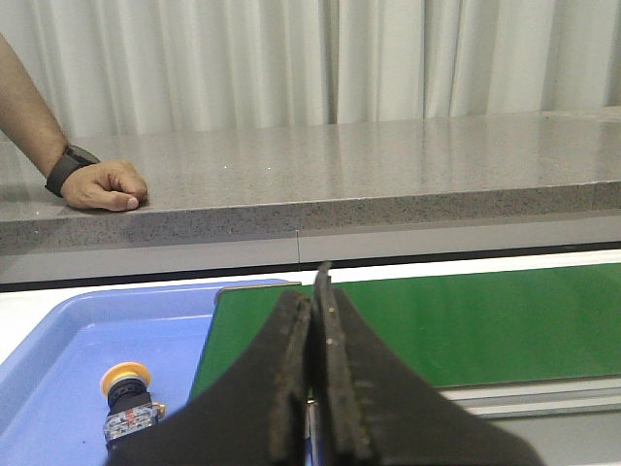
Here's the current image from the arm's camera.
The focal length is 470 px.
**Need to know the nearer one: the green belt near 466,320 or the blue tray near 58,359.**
The green belt

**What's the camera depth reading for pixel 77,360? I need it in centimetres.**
About 46.3cm

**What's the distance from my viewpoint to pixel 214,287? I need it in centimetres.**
About 52.6cm

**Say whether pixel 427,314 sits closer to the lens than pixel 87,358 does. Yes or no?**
Yes

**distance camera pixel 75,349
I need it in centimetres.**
About 48.3cm

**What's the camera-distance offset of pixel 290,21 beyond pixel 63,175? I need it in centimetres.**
About 45.0cm

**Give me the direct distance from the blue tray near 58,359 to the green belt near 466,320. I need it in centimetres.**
About 37.9cm

